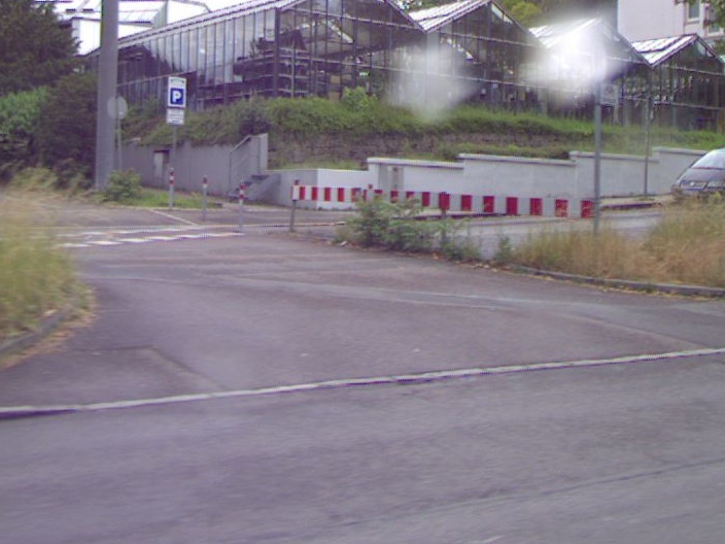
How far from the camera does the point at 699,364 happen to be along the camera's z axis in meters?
8.49

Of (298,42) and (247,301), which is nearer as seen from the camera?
(247,301)

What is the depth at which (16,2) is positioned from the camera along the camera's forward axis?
1301 inches

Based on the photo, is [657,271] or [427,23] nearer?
[657,271]

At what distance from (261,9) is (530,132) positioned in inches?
410

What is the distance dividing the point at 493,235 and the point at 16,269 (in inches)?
318

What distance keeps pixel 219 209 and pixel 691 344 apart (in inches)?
585

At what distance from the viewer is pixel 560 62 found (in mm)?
41832

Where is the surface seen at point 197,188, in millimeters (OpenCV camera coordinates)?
(-4264, -2061, 25713)

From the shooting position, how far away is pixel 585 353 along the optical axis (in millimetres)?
8823

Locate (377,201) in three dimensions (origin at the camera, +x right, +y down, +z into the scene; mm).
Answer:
(220, -1112, 16678)

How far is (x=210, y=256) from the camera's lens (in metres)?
13.5

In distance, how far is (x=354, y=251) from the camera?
14.8 metres

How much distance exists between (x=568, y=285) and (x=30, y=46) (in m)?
26.8

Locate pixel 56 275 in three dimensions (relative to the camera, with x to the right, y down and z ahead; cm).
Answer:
(-289, 4, 935)

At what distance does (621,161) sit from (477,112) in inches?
188

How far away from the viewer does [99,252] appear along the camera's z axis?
13131 millimetres

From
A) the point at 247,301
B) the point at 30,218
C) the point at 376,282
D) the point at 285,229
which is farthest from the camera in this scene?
the point at 285,229

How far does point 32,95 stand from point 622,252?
19.9 metres

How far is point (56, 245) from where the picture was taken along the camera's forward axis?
935cm

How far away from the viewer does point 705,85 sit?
5069cm

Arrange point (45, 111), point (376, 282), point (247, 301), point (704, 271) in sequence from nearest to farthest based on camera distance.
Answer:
point (247, 301)
point (376, 282)
point (704, 271)
point (45, 111)

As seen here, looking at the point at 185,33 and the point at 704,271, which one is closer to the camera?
the point at 704,271
